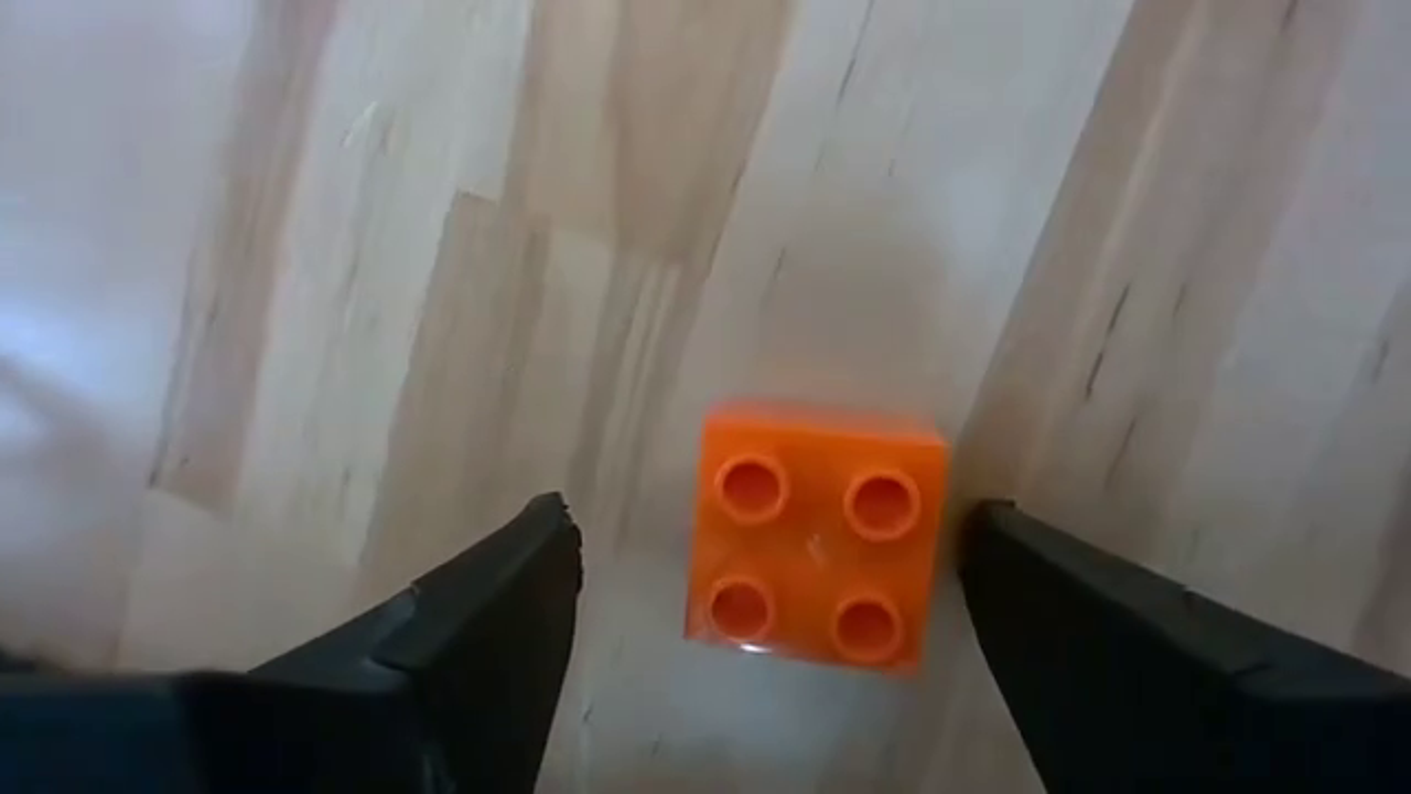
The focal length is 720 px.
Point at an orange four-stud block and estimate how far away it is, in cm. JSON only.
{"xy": [814, 561], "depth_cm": 9.2}
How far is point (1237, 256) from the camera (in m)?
0.098
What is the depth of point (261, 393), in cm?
12.5
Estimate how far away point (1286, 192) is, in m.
0.095
